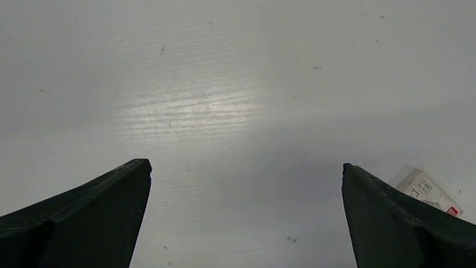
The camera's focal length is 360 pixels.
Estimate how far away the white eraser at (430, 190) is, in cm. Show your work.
Physical size ≈ 5.0 cm
Edges: (404, 177), (455, 203)
Apparent size = √((455 − 404)² + (203 − 177)²) = 57 px
Depth = focal length × physical size / apparent size = 360 × 5.0 / 57 = 31.6 cm
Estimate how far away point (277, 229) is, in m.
0.327
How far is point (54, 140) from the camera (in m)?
0.323
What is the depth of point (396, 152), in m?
0.328
